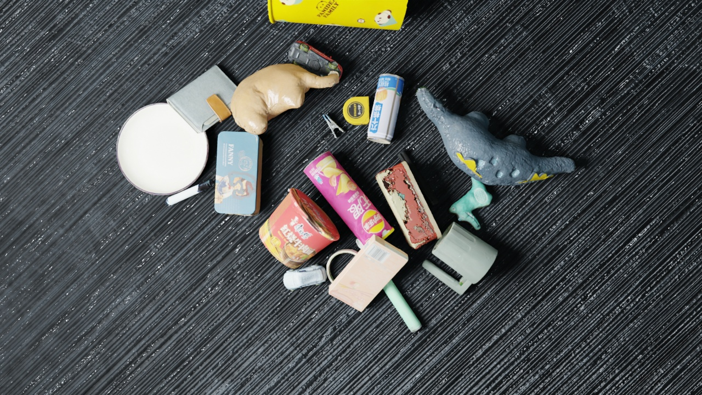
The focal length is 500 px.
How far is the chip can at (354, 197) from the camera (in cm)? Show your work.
Opposite edges: (317, 156), (385, 239)
Actual size across the line of sight ≈ 21.7 cm
Apparent size = √((385 - 317)² + (239 - 156)²) = 107 px
Depth = focal length × actual size / apparent size = 500 × 21.7 / 107 = 101.4 cm
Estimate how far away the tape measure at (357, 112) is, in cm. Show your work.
Opposite edges: (356, 96), (356, 125)
Actual size across the line of sight ≈ 6.0 cm
Apparent size = 125 - 96 = 29 px
Depth = focal length × actual size / apparent size = 500 × 6.0 / 29 = 103.4 cm
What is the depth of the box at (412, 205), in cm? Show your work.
Opposite edges: (389, 167), (427, 243)
Actual size across the line of sight ≈ 16.9 cm
Apparent size = √((427 - 389)² + (243 - 167)²) = 85 px
Depth = focal length × actual size / apparent size = 500 × 16.9 / 85 = 99.4 cm
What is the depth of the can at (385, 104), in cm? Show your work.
Opposite edges: (392, 74), (377, 142)
Actual size across the line of sight ≈ 14.4 cm
Apparent size = √((392 - 377)² + (142 - 74)²) = 70 px
Depth = focal length × actual size / apparent size = 500 × 14.4 / 70 = 102.9 cm
